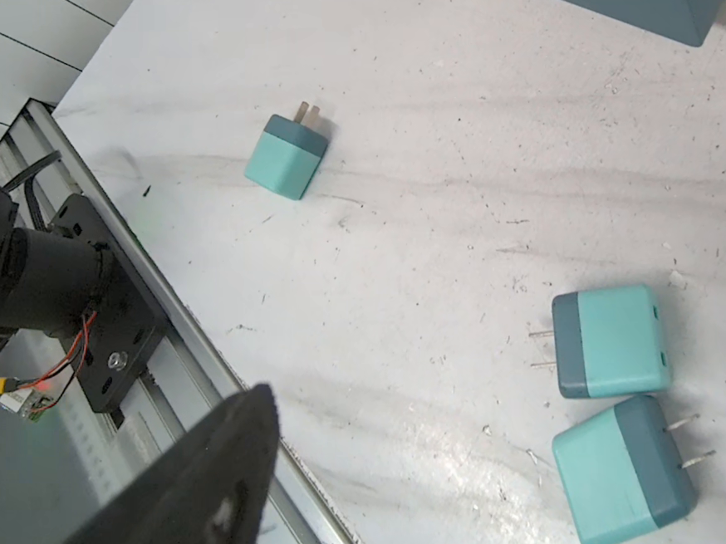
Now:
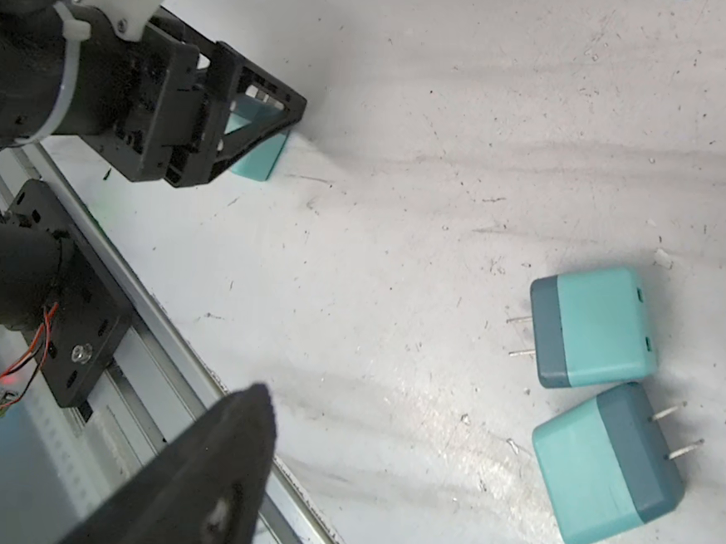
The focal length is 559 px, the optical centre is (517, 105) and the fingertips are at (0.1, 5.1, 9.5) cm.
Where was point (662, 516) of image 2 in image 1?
[675, 522]
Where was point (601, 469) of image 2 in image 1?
[618, 477]
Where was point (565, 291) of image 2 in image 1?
[585, 307]
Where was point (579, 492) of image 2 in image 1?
[596, 498]
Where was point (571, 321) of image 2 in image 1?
[591, 334]
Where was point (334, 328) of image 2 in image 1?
[361, 341]
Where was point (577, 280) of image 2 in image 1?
[597, 297]
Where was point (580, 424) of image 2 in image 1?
[597, 433]
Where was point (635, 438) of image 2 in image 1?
[650, 446]
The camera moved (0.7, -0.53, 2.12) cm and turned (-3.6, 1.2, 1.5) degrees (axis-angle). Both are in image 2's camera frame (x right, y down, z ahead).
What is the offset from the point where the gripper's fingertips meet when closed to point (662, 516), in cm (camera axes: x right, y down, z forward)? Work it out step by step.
Same point in image 1: (675, 522)
Lens distortion: small
With the camera's turn undone = (675, 522) rotated by (3.6, -1.2, -1.5) degrees = (666, 464)
Disparity in y = 464 - 516 = -52 px
Pixels from centre = 464 - 105 = 359 px
Depth = (focal length * move down - pixels from centre * move ahead) / disparity = (559 * (-0.53) - 359 * 2.12) / (-52) = (-296.27 - 761.08) / (-52) = -1057.35 / (-52) = 20.3 cm
Right of the camera ≈ 5.3 cm
Down from the camera ≈ 13.9 cm
Offset = (right, down, depth) - fingertips = (5.3, 13.9, 20.3) - (0.1, 5.1, 9.5) = (5.2, 8.8, 10.8) cm
Between the fingers? no
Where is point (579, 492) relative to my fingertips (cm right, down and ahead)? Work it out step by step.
Same point in image 1: (596, 498)
Lens distortion: small
With the camera's turn undone = (596, 498) rotated by (3.6, -1.2, -1.5) degrees = (591, 445)
Disparity in y = 445 - 492 = -47 px
Pixels from centre = 445 - 105 = 340 px
Depth = (focal length * move down - pixels from centre * move ahead) / disparity = (559 * (-0.53) - 340 * 2.12) / (-47) = (-296.27 - 720.8) / (-47) = -1017.07 / (-47) = 21.6 cm
Right of the camera ≈ 2.4 cm
Down from the camera ≈ 14.0 cm
Offset = (right, down, depth) - fingertips = (2.4, 14.0, 21.6) - (0.1, 5.1, 9.5) = (2.3, 8.9, 12.1) cm
Between the fingers? no
